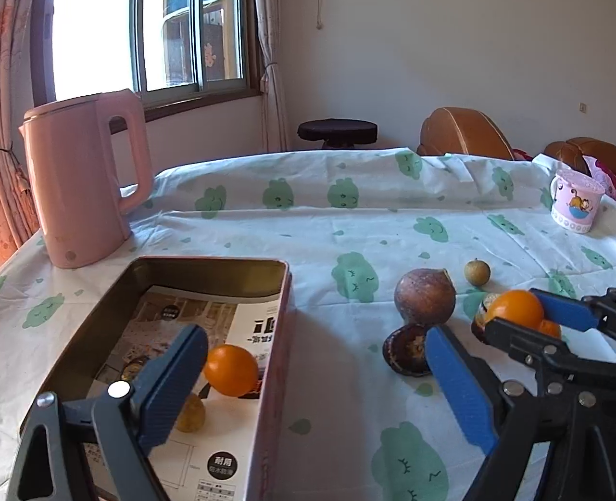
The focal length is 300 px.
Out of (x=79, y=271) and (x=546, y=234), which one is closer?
(x=79, y=271)

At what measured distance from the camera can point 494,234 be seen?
1.109 ft

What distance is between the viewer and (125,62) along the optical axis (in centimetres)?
99.2

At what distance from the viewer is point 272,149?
7.665 ft

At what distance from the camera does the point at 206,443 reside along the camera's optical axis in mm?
144

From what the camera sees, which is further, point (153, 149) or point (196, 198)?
point (153, 149)

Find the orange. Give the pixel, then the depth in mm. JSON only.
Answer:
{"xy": [514, 308], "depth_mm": 137}

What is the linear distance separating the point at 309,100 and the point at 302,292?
2475mm

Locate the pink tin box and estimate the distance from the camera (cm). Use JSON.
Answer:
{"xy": [276, 341], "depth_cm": 16.3}

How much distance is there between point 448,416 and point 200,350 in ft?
0.515

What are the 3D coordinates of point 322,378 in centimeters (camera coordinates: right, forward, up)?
(1.0, 18.8, -8.8)

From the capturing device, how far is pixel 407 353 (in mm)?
180

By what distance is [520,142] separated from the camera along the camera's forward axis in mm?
1983

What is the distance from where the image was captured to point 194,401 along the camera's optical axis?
151 millimetres

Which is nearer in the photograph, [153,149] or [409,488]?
[409,488]

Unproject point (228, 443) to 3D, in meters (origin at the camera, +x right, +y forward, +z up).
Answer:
(-0.049, 0.146, -0.116)

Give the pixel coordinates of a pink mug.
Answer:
(576, 202)

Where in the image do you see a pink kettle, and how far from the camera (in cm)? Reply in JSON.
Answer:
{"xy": [83, 178], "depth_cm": 28.0}

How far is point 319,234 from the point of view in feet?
1.153

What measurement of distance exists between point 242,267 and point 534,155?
2876mm

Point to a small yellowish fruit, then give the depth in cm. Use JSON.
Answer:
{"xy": [192, 414], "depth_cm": 14.4}

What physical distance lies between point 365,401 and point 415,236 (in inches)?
8.97
